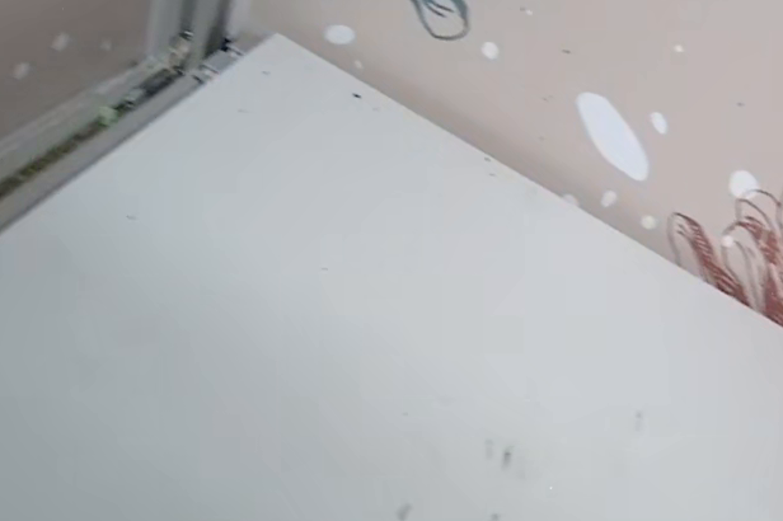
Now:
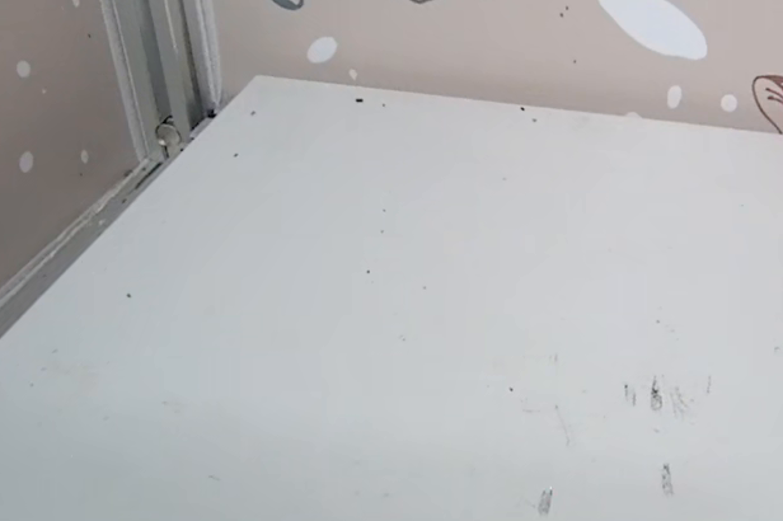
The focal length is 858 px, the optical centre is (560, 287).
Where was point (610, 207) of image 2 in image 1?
[526, 282]
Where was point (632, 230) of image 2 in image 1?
[535, 309]
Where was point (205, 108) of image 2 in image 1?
[221, 37]
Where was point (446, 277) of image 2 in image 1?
[383, 298]
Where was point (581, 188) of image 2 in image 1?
[509, 255]
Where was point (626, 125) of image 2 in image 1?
[562, 208]
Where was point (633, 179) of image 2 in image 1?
[551, 263]
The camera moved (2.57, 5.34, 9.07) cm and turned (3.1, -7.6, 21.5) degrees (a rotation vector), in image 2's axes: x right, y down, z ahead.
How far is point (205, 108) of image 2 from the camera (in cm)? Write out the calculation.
Same point in image 1: (221, 37)
Lens distortion: small, but non-square pixels can throw off triangulation
Depth by eye ≈ 50.6 cm
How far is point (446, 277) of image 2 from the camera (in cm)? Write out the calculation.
Same point in image 1: (383, 298)
Lens distortion: small
Without the rotation = (383, 298) rotated by (-3.1, 7.6, -21.5) degrees = (521, 385)
Parallax in y = 385 - 277 = 108 px
Pixels from centre = 385 - 287 = 98 px
Depth = (focal length · move down - pixels from centre · move ahead) / parallax = (858 · 5.34 - 98 · 9.07) / 108 = (4581.72 - 888.86) / 108 = 3692.86 / 108 = 34.2 cm
